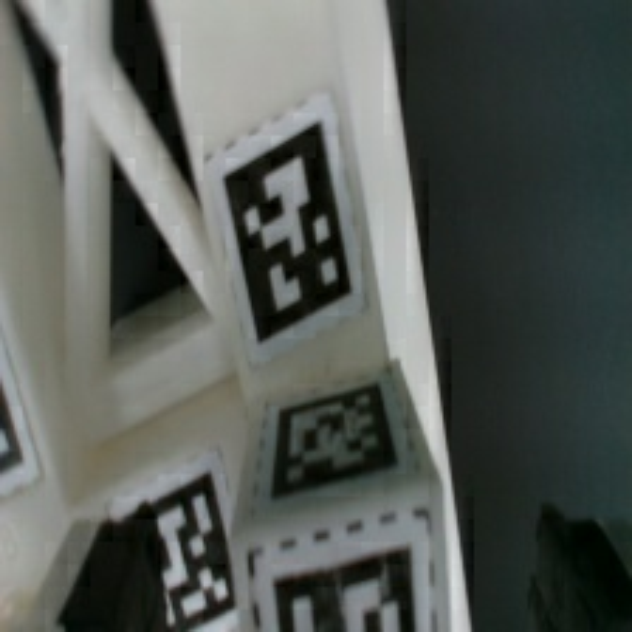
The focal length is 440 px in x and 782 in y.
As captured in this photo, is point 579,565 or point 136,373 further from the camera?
point 136,373

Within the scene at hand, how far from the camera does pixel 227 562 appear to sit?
10.3cm

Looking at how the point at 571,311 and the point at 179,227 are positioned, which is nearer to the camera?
the point at 179,227

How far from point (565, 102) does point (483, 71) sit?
0.034m

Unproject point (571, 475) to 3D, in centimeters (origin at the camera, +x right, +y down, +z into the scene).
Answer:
(11.7, 4.3, 20.9)

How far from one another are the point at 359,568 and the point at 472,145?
139mm

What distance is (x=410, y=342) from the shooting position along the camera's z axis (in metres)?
0.171

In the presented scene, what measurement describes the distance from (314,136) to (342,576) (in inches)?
1.94

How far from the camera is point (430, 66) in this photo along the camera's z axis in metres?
0.176

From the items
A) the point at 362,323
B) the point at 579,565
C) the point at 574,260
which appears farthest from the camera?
the point at 574,260

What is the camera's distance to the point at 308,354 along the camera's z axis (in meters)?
0.099

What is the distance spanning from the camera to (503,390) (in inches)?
7.91

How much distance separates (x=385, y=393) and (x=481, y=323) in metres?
0.118

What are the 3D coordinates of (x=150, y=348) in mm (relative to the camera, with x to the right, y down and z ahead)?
(-41, 5, 108)

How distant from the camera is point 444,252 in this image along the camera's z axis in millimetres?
189

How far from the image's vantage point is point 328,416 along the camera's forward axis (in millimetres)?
90

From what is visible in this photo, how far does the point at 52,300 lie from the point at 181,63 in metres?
0.048

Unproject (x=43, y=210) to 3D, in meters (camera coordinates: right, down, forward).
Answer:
(-0.067, -0.014, 0.108)

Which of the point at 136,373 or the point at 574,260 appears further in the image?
the point at 574,260

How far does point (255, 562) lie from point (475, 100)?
5.83 inches

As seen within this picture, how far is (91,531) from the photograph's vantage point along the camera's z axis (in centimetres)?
7.5

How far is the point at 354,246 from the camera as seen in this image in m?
0.096

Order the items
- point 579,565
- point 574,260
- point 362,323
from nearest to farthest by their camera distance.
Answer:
point 579,565 → point 362,323 → point 574,260
